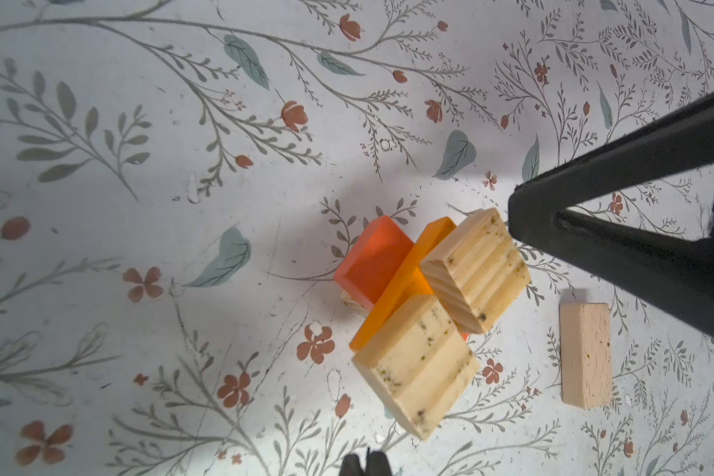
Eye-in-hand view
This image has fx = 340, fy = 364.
Which direction would be a mistaken instruction for sliding from the plain tan block at (585, 355) over to the orange block at (404, 285) in this image, right or left? -> right
With pixel x growing to the right, is the x of the red-orange block at (372, 262) minus the x of the plain tan block at (585, 355) positive or negative? -> negative
